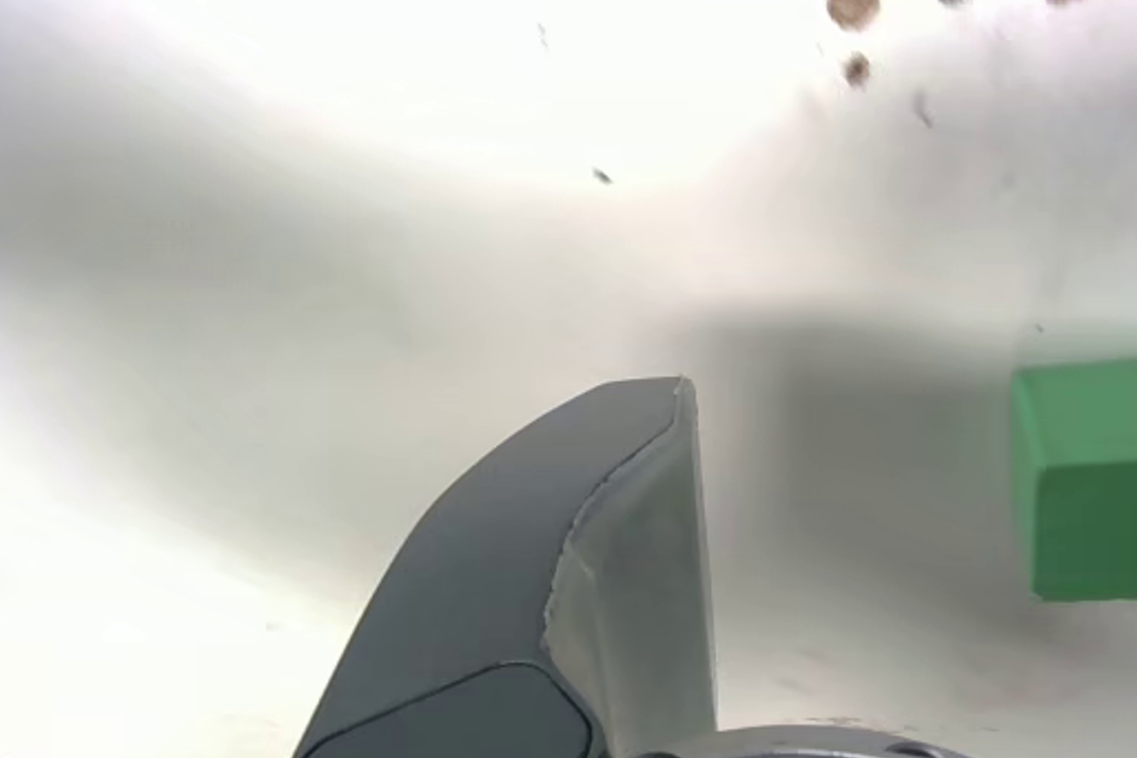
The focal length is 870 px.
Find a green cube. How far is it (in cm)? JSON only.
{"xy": [1127, 455], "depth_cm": 17.4}
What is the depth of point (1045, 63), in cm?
16.9
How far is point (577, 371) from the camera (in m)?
0.229
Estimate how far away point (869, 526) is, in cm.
24.5
